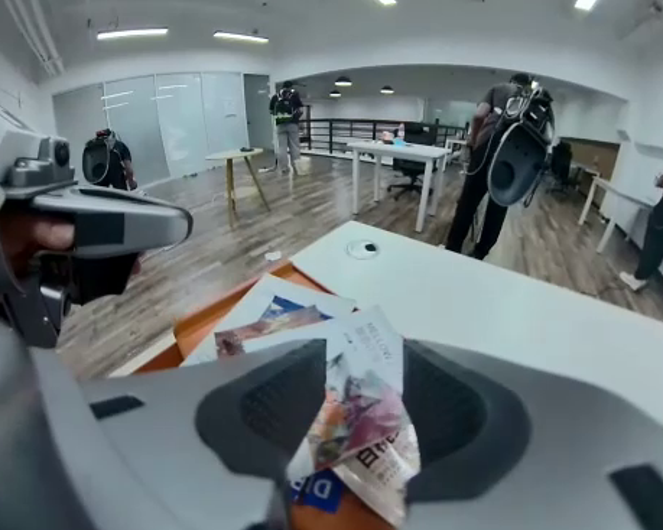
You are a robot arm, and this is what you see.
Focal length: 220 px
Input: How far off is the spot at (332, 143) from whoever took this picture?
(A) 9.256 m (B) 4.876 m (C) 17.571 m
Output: B
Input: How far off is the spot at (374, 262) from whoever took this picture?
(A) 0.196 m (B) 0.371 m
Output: B
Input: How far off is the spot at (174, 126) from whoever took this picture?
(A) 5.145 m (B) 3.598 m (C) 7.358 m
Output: B
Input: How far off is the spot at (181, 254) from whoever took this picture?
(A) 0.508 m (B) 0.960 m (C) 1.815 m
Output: C
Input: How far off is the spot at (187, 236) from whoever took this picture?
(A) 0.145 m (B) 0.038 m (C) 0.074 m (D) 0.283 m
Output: A
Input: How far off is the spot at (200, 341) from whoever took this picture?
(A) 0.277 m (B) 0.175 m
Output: B
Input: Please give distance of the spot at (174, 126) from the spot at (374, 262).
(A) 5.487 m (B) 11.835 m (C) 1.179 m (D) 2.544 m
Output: A
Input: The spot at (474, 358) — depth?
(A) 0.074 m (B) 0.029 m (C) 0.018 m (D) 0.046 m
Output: A
